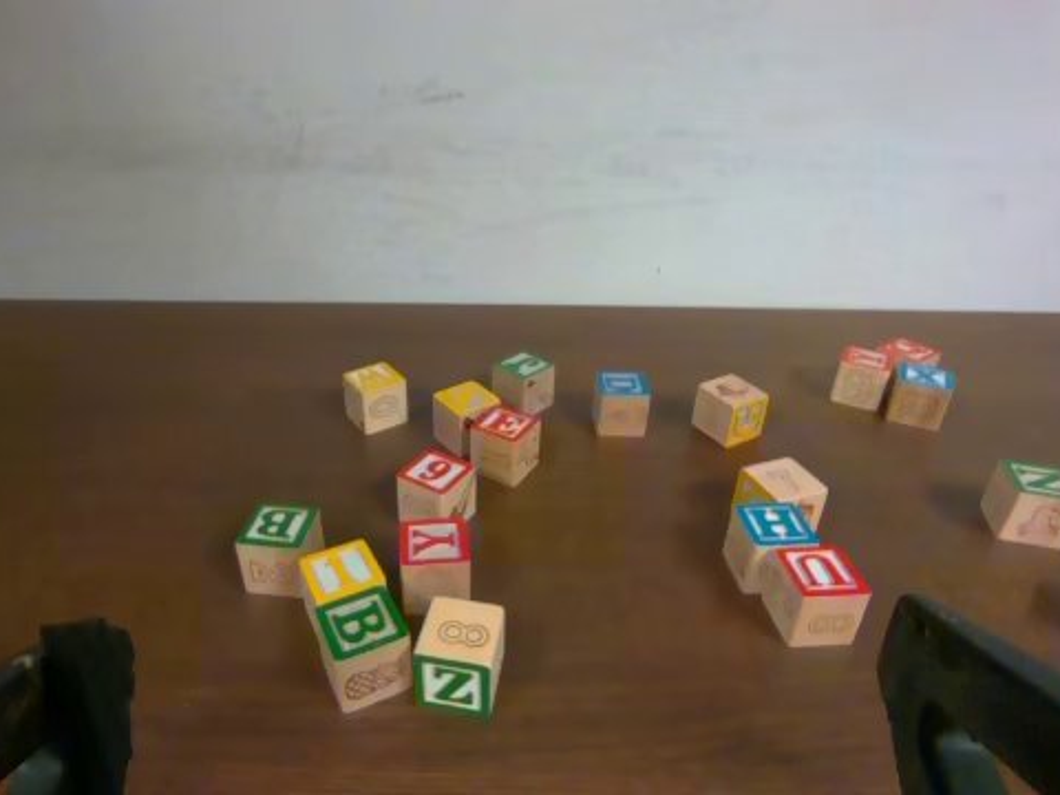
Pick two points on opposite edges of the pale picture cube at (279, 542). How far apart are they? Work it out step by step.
Physical span ≈ 4.1 cm
Edges: (279, 504), (279, 595)
Span in pixels = 595 − 504 = 91 px
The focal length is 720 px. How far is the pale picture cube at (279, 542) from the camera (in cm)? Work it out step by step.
Distance = focal length × physical span / span in pixels = 720 × 4.1 / 91 = 32.4 cm
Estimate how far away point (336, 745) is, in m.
0.266
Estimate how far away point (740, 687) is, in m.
0.289
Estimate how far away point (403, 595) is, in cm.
33.4
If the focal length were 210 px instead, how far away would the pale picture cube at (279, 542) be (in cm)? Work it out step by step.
Distance = focal length × physical span / span in pixels = 210 × 4.1 / 91 = 9.5 cm
